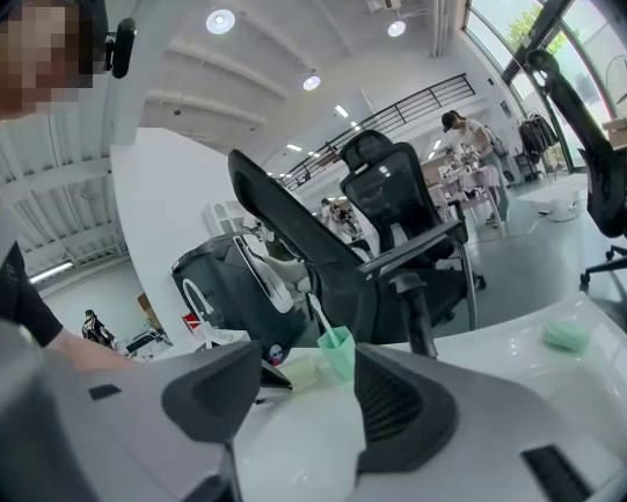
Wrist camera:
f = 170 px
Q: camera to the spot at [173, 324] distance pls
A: 43.5 in
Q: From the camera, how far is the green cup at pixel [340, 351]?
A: 10.8 in
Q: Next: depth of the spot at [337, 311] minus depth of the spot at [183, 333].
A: -23.7 in
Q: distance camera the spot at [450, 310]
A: 16.4 in
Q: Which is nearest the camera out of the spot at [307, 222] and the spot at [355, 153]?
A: the spot at [307, 222]
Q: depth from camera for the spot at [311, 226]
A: 13.4 in
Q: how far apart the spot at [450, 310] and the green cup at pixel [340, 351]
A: 14.9 in
